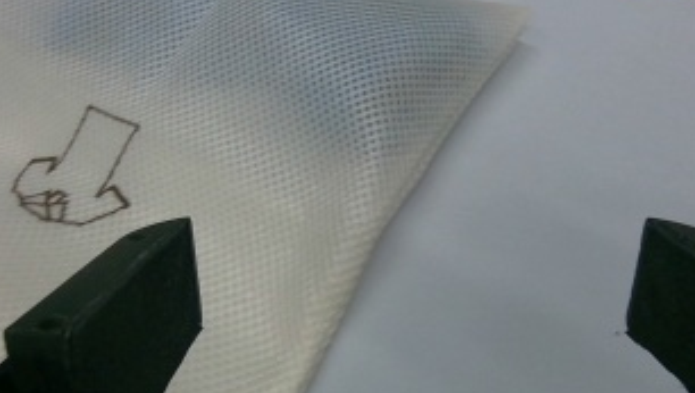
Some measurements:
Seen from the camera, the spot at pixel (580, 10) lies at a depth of 29 cm.
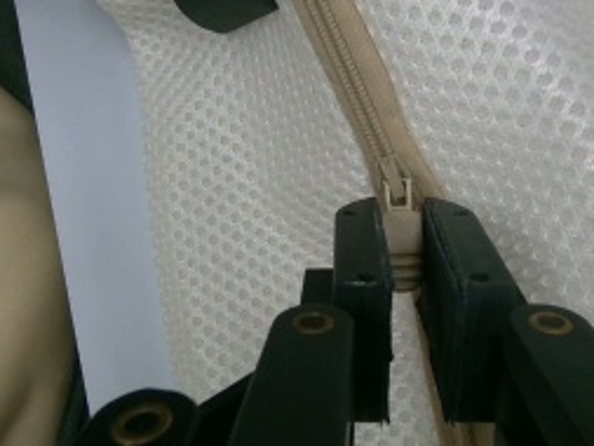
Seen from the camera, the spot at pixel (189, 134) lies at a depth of 15 cm.
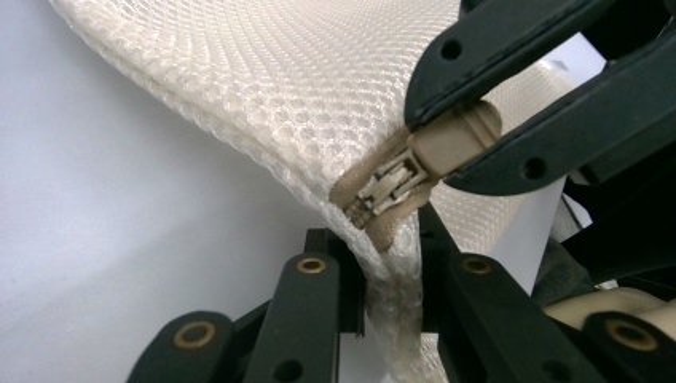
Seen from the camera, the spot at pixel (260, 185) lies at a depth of 11 cm.
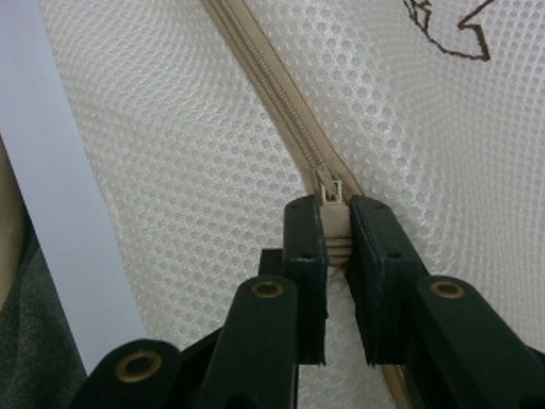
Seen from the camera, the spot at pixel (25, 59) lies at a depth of 17 cm.
